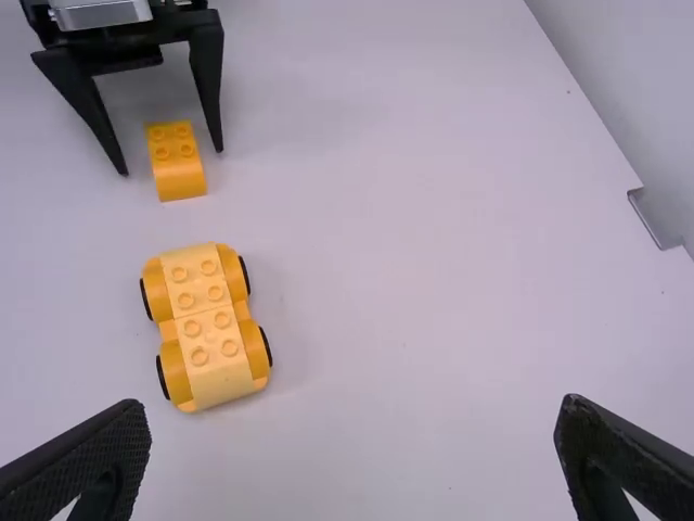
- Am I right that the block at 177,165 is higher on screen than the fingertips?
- Yes.
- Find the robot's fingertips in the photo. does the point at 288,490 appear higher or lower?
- The point at 288,490 is lower in the photo.
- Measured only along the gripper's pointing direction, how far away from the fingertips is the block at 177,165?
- The block at 177,165 is 0.213 m ahead.
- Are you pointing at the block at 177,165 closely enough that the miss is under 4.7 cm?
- No.
